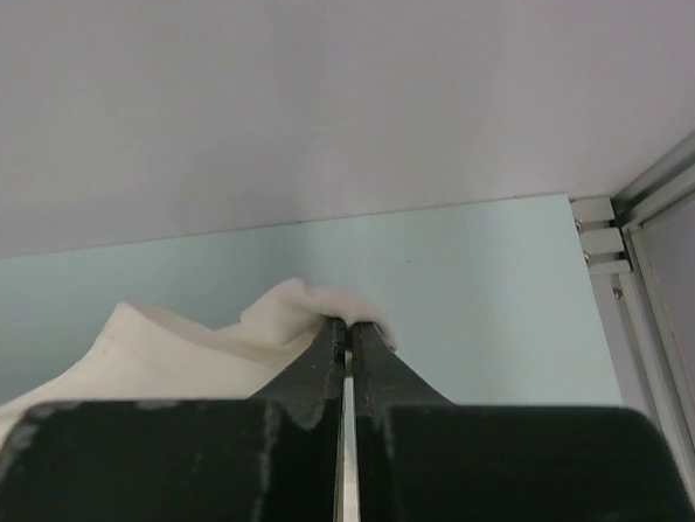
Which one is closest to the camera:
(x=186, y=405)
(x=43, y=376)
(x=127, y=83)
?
(x=186, y=405)

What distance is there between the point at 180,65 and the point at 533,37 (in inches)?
6.33

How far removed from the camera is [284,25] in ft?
0.615

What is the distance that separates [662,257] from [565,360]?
0.434 ft

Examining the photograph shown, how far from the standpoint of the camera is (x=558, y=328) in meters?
0.352

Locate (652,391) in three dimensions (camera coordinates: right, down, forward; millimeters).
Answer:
(245, 105, 358)

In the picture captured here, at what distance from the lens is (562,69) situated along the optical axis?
23.5 centimetres

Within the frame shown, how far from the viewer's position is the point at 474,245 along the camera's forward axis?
373mm

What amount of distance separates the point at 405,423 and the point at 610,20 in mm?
240

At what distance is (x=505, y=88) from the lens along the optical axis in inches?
9.59

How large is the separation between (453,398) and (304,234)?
174 mm

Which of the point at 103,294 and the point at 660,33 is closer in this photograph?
the point at 660,33

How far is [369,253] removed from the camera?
14.62 inches

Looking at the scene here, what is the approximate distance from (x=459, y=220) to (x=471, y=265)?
0.132 ft

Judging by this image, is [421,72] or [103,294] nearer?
[421,72]

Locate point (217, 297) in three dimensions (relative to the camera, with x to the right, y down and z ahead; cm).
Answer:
(-10.2, 2.9, 36.0)

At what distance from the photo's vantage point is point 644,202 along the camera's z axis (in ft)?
1.247

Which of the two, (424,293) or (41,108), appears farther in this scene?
(424,293)

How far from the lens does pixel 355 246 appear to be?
37.3 cm

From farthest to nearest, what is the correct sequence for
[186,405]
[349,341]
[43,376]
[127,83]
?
[43,376]
[127,83]
[349,341]
[186,405]

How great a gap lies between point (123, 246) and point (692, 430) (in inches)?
18.84

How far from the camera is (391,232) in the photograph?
37.7 centimetres

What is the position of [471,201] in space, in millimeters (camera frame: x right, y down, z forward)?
(103, -50, 381)
